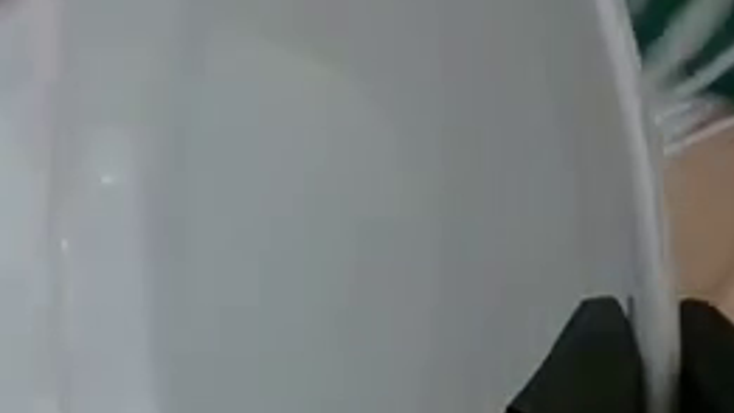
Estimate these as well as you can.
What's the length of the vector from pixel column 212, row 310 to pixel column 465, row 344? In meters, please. 0.066
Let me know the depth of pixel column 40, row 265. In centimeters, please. 36.4
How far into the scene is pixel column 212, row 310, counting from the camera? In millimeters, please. 190
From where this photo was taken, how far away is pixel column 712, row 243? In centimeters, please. 48.9
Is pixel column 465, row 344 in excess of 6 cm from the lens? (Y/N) Y.
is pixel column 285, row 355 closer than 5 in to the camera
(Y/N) N.
